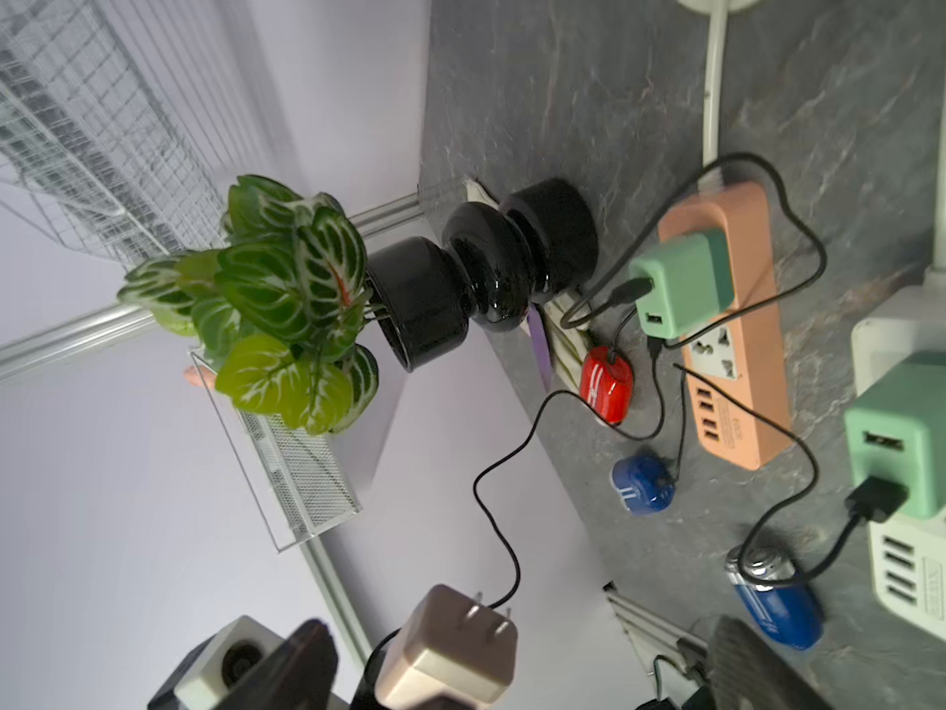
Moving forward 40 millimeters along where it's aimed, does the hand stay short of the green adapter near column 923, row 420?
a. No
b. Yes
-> b
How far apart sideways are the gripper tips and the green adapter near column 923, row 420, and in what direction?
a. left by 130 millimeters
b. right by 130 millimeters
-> b
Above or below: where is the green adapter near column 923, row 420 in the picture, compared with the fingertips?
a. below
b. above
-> b
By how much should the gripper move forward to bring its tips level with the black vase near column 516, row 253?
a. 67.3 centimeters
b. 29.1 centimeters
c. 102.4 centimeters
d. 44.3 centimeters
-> b
